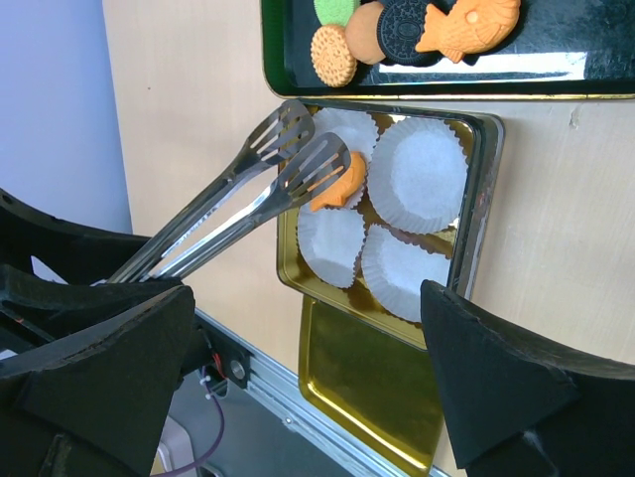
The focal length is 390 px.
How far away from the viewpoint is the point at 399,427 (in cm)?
40.5

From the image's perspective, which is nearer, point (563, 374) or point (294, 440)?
point (563, 374)

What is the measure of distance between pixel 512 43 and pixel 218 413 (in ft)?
2.218

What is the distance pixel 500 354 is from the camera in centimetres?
8.3

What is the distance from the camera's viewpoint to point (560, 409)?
0.062 meters

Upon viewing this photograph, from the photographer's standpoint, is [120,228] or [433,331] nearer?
[433,331]

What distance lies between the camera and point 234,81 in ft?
1.422

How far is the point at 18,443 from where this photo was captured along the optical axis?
0.063 metres

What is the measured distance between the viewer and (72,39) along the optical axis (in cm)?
60.7

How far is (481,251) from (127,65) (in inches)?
22.35

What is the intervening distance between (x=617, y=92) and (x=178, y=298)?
0.250m

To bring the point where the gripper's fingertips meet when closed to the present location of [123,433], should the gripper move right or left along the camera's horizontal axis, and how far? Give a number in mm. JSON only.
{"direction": "left", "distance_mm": 43}

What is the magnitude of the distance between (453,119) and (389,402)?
11.56 inches

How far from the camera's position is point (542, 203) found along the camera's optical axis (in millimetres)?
263

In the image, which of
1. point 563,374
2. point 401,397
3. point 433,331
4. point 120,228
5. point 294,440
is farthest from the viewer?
point 120,228

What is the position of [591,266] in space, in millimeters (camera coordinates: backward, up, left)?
(-253, -17, -178)

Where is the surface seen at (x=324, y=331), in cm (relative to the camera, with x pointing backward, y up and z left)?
(-44.1, -10.1, -0.6)

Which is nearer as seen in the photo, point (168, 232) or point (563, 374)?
point (563, 374)

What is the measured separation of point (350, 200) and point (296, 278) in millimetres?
101

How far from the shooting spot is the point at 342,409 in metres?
0.455

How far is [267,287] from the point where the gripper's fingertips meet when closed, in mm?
352

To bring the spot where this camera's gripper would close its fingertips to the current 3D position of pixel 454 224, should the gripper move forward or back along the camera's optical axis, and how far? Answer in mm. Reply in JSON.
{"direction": "forward", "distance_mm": 133}

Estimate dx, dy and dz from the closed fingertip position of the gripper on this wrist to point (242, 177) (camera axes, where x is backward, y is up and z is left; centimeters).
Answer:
(-15.0, 6.8, 5.3)

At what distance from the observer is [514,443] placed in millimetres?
77

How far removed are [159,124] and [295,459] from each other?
20.39 inches

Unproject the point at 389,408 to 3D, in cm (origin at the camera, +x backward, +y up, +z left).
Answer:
(-40.6, -17.4, -7.3)

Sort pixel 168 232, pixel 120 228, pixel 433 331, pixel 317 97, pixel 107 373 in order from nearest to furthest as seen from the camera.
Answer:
pixel 107 373 < pixel 433 331 < pixel 168 232 < pixel 317 97 < pixel 120 228
